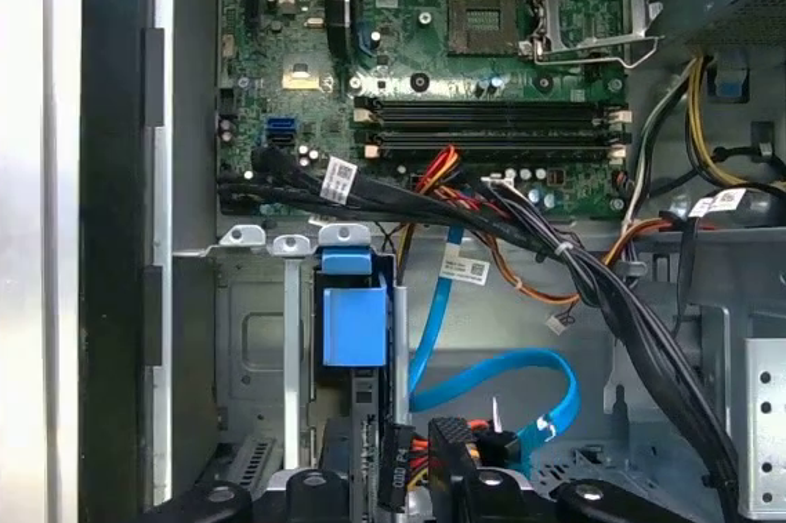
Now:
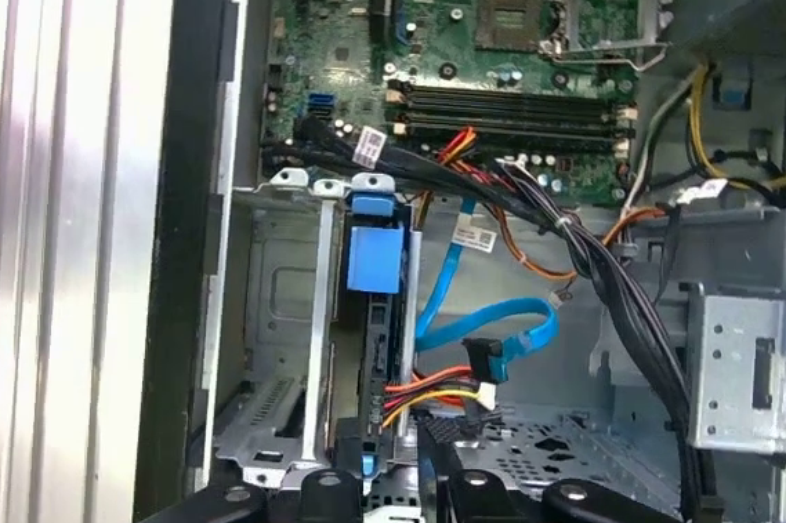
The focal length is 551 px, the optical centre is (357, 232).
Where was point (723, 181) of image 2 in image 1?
[740, 191]
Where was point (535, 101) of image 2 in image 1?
[518, 109]
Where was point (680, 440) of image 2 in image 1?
[724, 501]
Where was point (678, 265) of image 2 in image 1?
[695, 285]
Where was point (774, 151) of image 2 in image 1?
[778, 144]
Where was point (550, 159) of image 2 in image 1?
[540, 172]
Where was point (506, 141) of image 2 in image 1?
[490, 156]
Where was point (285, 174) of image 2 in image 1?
[237, 233]
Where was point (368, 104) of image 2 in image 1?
[334, 125]
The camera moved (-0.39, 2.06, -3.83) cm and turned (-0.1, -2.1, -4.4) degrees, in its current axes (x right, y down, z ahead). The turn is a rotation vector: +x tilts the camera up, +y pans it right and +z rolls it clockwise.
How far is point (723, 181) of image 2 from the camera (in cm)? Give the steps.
In image 1: (740, 191)
Lens distortion: small
Without the rotation = (740, 191) rotated by (0.1, 2.1, 4.4) degrees = (773, 220)
Shift in x = 773 - 723 = 50 px
Pixels from centre = 773 - 357 = 416 px
Depth = (focal length × move right - pixels from centre × move ahead) / shift = (551 × (-0.39) - 416 × (-3.83)) / 50 = (-214.89 - (-1593.28)) / 50 = 1378.39 / 50 = 27.6 cm
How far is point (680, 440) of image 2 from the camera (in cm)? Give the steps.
In image 1: (724, 501)
Lens distortion: small
Without the rotation = (724, 501) rotated by (0.1, 2.1, 4.4) degrees = (731, 535)
Shift in y = 535 - 440 = 95 px
Pixels from centre = 535 - 232 = 303 px
Depth = (focal length × move down - pixels from centre × move ahead) / shift = (551 × 2.06 - 303 × (-3.83)) / 95 = (1135.06 - (-1160.49)) / 95 = 2295.55 / 95 = 24.2 cm
